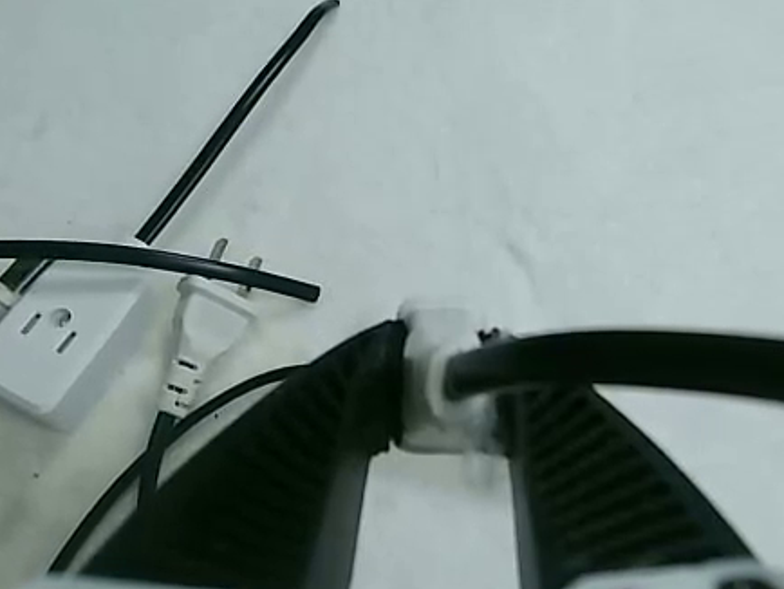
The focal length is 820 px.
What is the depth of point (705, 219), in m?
0.264
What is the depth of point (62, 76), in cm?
29.0
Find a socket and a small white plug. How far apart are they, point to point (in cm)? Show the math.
Socket: at (62, 342), depth ≈ 21.8 cm
Small white plug: at (214, 315), depth ≈ 22.8 cm
Gap across the image ≈ 3.8 cm
Depth gap = 22.8 - 21.8 = 1.0 cm
Distance = √(gap across the image² + depth gap²) = √(3.8² + 1.0²) = 3.9 cm
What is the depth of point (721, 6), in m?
0.310
